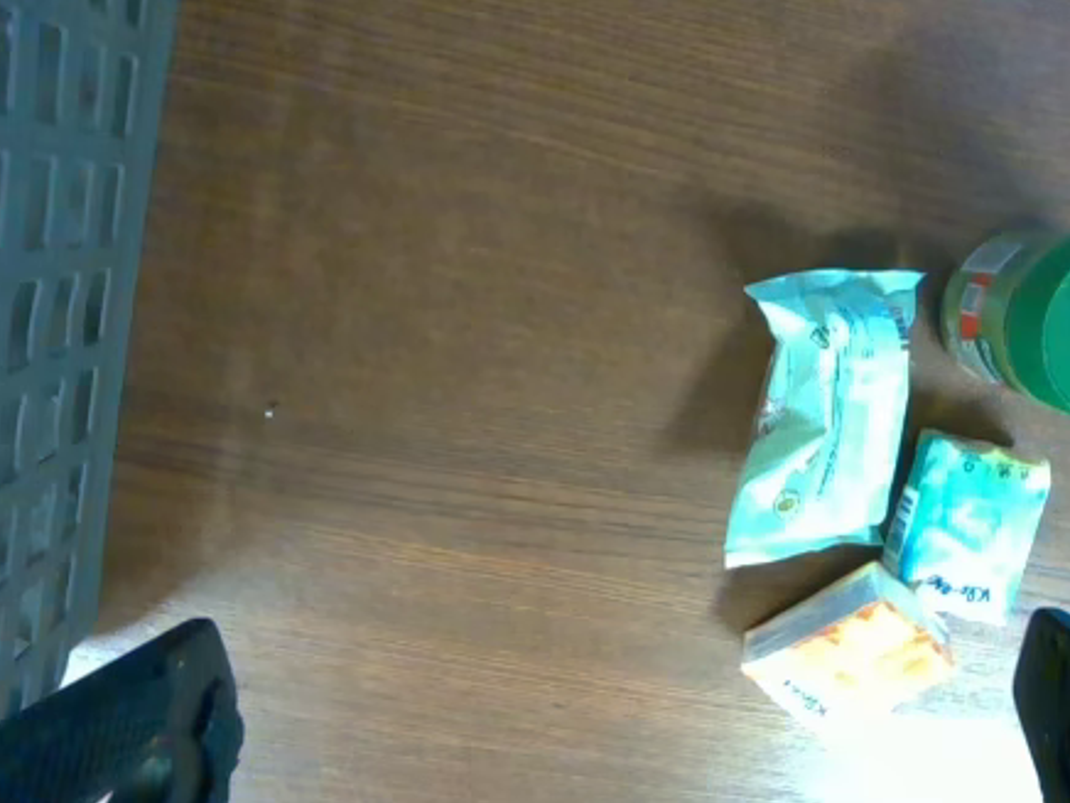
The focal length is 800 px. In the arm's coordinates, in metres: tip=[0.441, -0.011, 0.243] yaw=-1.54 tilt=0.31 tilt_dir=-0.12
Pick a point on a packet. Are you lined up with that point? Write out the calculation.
Packet: at (811, 507)
Where the gripper would land: (600, 369)
Gap right in the picture ≈ 0.084 m
Gap up in the picture ≈ -0.050 m
Picture right, in the arm's axes = (cos(yaw), sin(yaw)) = (cos(-1.54), sin(-1.54)) = (0.031, -1.000)
Picture up, in the arm's axes = (-sin(yaw), cos(yaw)) = (1.000, 0.031)
Move = gap right × picture right + gap up × picture up = 0.084 × (0.031, -1.000) + (-0.050) × (1.000, 0.031) = (-0.047, -0.086) m
Goal = tip + move = (0.441, -0.011) + (-0.047, -0.086) = (0.394, -0.097) m
Length of the move = √((-0.047)² + (-0.086)²) = 0.098 m
Lined up (within 0.02 m)? 0.098 ≥ 0.02, so no
